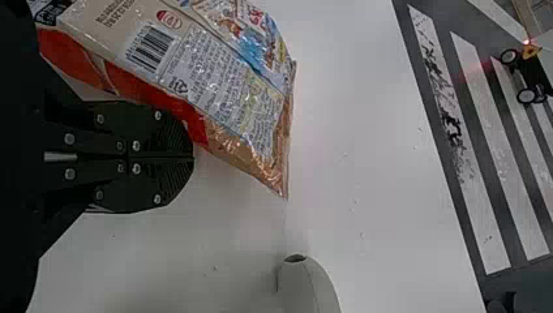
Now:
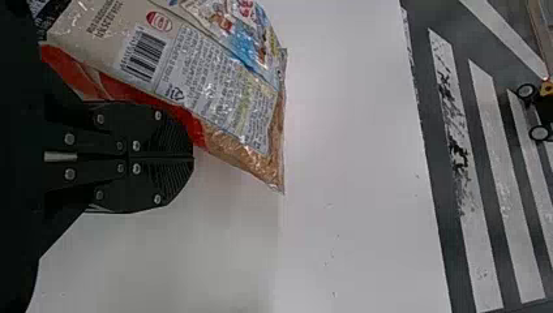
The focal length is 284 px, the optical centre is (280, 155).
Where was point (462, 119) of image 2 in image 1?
[450, 90]
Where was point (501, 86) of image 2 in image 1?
[484, 54]
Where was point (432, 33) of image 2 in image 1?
[412, 9]
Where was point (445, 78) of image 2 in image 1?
[430, 52]
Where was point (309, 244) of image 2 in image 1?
[334, 192]
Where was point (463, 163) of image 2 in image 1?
[457, 133]
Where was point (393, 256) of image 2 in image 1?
[409, 201]
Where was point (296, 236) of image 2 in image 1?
[321, 185]
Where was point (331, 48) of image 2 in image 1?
[327, 17]
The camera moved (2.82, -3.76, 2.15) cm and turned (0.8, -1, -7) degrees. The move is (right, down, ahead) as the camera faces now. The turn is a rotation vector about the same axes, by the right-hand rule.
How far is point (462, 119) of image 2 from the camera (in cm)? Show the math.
In image 1: (450, 90)
Lens distortion: small
With the camera's turn undone = (450, 90) rotated by (-0.8, 1, 7) degrees = (463, 115)
Shift in y = 115 - 119 = -4 px, too small to triangulate
Depth by eye ≈ 242.5 cm
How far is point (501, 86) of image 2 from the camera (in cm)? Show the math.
In image 1: (484, 54)
Lens distortion: small
With the camera's turn undone = (484, 54) rotated by (-0.8, 1, 7) degrees = (501, 83)
Shift in y = 83 - 86 = -3 px, too small to triangulate
Depth by eye ≈ 329.2 cm
